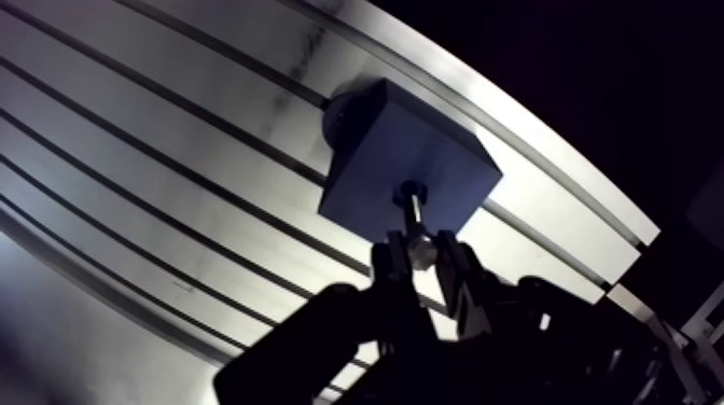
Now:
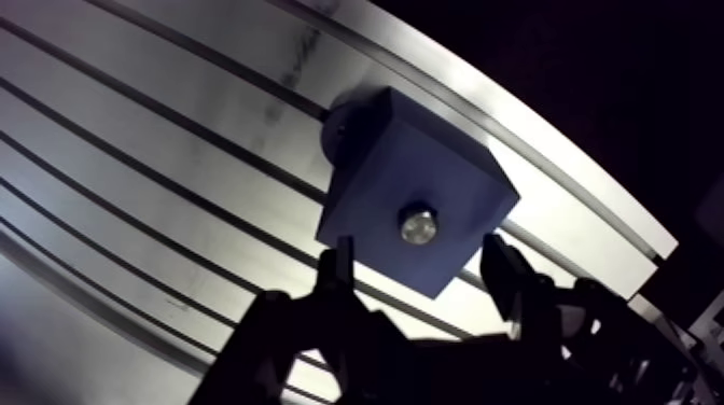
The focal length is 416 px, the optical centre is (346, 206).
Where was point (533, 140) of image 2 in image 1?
[519, 130]
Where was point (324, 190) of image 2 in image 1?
[324, 173]
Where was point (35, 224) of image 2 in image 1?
[46, 209]
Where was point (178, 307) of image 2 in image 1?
[185, 289]
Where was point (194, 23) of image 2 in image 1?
[209, 19]
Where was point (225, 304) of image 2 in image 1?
[231, 285]
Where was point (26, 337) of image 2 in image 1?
[31, 323]
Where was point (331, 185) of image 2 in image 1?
[331, 168]
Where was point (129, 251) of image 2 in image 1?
[139, 234]
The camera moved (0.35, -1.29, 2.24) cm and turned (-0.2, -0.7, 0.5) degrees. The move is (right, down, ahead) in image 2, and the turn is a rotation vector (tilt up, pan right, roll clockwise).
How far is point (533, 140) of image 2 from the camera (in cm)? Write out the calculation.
In image 1: (519, 130)
Lens distortion: too large to triangulate
Depth by eye: about 24.5 cm
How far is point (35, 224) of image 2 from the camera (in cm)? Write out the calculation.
In image 1: (46, 209)
Lens distortion: too large to triangulate
Depth by eye: about 31.2 cm
